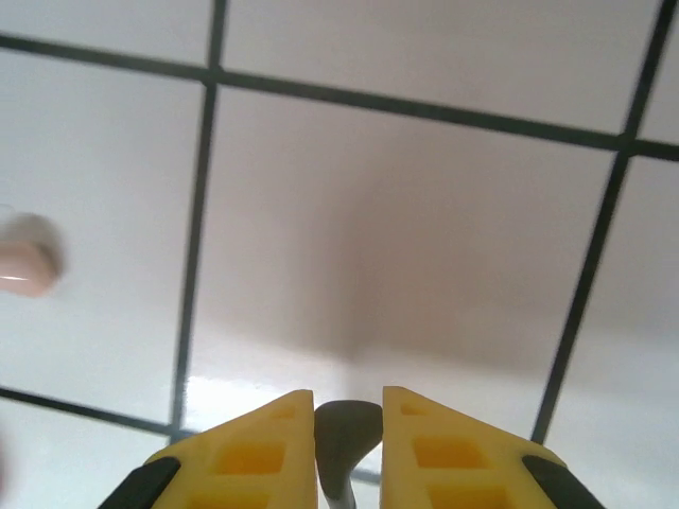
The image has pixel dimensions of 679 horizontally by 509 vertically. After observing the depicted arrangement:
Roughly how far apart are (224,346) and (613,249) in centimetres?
10.3

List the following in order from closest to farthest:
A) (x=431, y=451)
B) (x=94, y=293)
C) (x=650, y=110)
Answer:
1. (x=431, y=451)
2. (x=650, y=110)
3. (x=94, y=293)

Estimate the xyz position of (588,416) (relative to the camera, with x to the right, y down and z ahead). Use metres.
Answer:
(0.065, 0.041, 0.109)

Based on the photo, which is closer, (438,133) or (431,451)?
(431,451)

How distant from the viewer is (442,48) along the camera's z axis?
0.096 m

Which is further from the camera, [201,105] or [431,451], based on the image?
[201,105]

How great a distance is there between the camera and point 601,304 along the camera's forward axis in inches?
4.07

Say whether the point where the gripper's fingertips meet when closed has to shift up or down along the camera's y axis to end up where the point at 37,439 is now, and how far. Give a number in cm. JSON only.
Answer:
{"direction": "down", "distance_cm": 2.2}

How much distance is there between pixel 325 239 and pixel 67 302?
3.03 inches

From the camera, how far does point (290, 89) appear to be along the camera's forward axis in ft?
0.333

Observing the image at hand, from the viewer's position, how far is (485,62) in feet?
0.315

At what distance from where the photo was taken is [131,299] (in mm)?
116

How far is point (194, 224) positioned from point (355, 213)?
43 mm

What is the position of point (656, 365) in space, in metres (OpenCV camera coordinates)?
(0.080, 0.027, 0.105)

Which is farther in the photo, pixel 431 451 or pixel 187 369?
pixel 187 369

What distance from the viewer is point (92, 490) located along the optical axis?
0.130 metres

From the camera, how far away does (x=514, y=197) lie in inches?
3.97

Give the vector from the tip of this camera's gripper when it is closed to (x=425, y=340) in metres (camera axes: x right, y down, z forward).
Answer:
(0.021, -0.013, 0.017)

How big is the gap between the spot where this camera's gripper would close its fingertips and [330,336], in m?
0.024

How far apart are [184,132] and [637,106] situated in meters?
0.108

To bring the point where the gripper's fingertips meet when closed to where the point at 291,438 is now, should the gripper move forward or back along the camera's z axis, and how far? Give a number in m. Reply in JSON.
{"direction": "back", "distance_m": 0.024}

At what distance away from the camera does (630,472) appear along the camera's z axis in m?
0.111

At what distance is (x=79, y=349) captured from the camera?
121mm

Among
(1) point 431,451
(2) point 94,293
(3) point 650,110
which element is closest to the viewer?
(1) point 431,451

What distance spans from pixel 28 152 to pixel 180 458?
9.7 centimetres

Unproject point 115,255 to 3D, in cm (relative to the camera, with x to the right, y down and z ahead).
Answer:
(-6.1, -0.1, 11.4)

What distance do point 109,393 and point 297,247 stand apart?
7.3 cm
